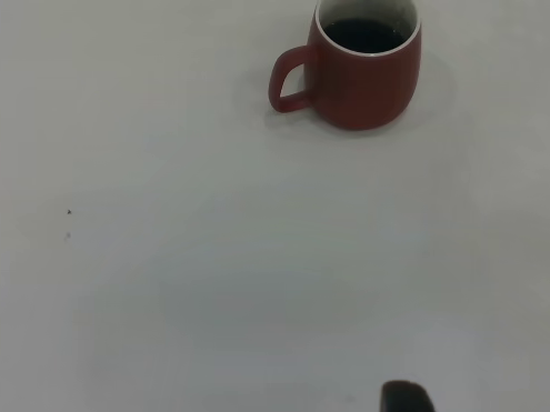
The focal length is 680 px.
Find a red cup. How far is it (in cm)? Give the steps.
Location: (358, 91)
Opposite edges: (275, 64), (419, 64)
Size in the image = 419 − 275 = 144 px
Actual size ≈ 11.5 cm
Depth = focal length × actual size ÷ size in the image = 680 × 11.5 ÷ 144 = 54.3 cm
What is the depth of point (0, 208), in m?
0.561
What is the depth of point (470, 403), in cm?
47.4
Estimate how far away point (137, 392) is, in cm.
48.7
